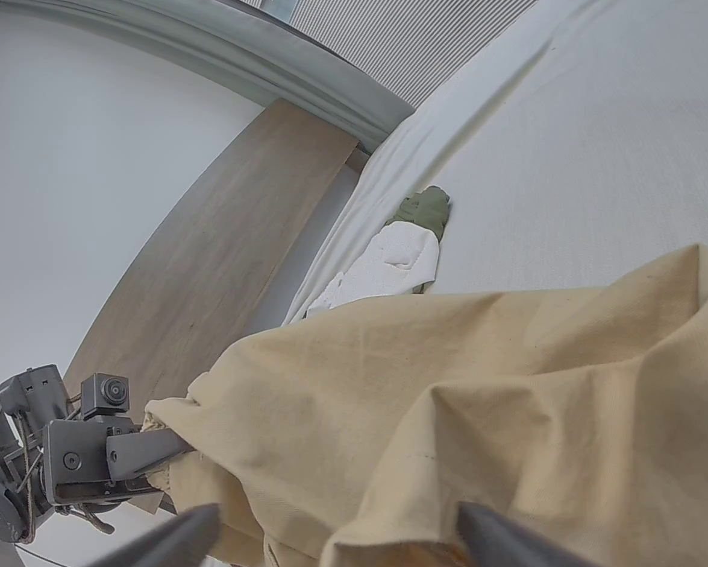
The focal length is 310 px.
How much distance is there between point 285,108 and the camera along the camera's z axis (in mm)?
1220

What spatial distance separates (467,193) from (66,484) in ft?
1.433

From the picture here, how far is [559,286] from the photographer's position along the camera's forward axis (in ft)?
0.576

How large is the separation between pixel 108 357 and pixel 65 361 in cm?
15.7

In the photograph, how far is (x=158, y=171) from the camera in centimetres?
98.0

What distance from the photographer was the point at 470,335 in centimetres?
15.9

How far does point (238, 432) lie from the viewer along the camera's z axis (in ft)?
0.389

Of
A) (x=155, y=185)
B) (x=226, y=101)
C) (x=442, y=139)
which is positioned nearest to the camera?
(x=442, y=139)

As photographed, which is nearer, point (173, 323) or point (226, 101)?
point (173, 323)

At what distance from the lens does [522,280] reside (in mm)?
207

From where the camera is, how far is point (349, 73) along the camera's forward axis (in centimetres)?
106.7

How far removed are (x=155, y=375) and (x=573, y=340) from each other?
0.891 metres

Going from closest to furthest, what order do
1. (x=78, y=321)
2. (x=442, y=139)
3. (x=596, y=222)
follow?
1. (x=596, y=222)
2. (x=442, y=139)
3. (x=78, y=321)

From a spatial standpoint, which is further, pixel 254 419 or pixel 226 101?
pixel 226 101

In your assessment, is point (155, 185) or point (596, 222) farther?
point (155, 185)

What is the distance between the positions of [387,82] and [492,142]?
99.9cm

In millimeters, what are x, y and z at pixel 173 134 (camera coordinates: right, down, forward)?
(-664, -590, 1054)

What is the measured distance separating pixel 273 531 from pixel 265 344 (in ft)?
0.353

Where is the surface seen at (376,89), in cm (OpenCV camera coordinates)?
(8.7, -72.0, 109.8)

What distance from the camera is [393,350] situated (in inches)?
6.47

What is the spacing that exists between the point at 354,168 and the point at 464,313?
1305 mm

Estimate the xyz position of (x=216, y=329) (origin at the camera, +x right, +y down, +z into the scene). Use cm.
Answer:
(-38.8, 12.0, 82.3)

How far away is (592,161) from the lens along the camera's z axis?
20.2 cm
